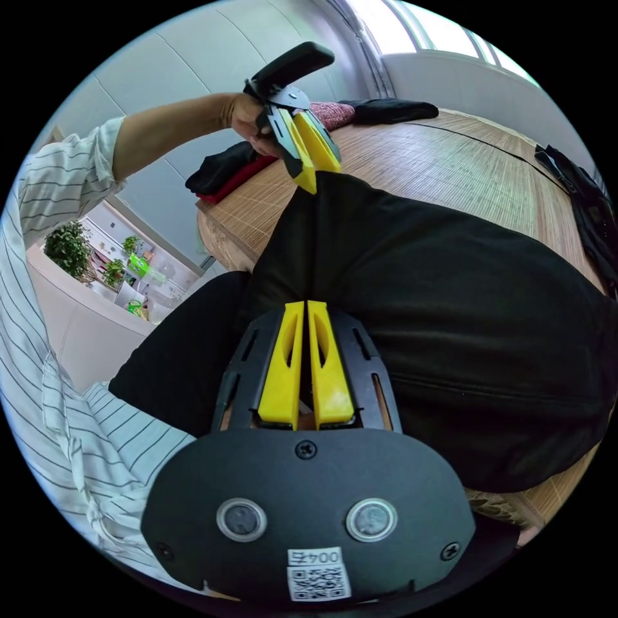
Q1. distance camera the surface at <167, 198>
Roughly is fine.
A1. Roughly 113 cm.

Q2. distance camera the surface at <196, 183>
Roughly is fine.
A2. Roughly 64 cm.

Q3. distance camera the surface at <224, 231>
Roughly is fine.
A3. Roughly 45 cm.

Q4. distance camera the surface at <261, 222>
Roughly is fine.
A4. Roughly 38 cm.

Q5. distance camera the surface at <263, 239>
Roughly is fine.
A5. Roughly 33 cm.

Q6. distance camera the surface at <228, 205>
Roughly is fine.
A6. Roughly 55 cm.

